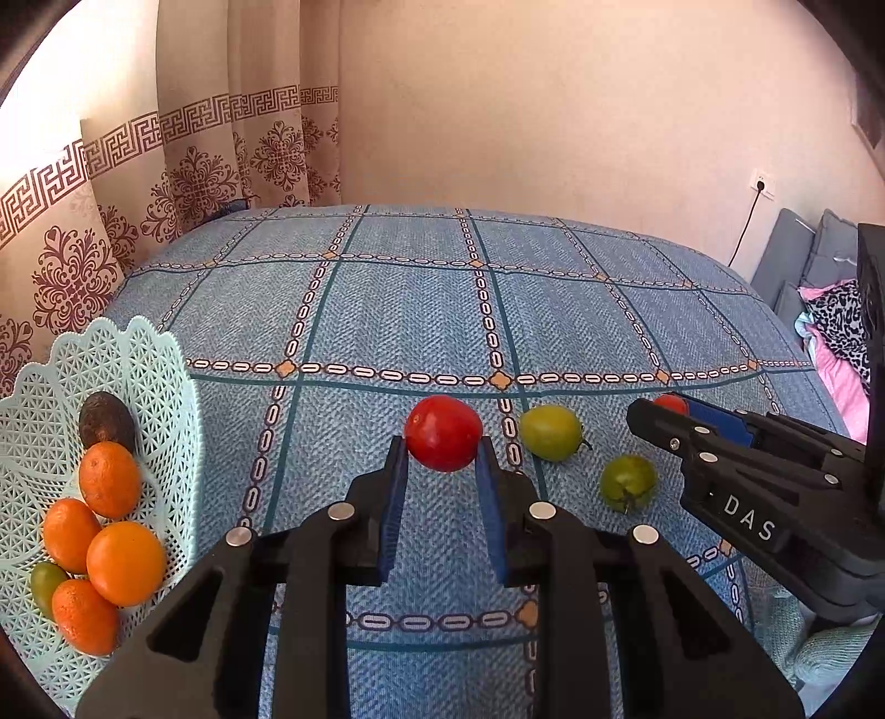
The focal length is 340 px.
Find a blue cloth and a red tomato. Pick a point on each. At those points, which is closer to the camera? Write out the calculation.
Blue cloth: pixel (315, 326), depth ≈ 21.4 cm
Red tomato: pixel (443, 430), depth ≈ 11.2 cm
Compare the depths: 11.2 < 21.4
Closer to the camera: red tomato
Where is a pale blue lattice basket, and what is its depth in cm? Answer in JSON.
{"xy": [145, 378], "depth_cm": 13.9}
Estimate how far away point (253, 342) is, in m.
0.202
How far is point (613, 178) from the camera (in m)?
0.861
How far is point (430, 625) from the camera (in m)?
0.107
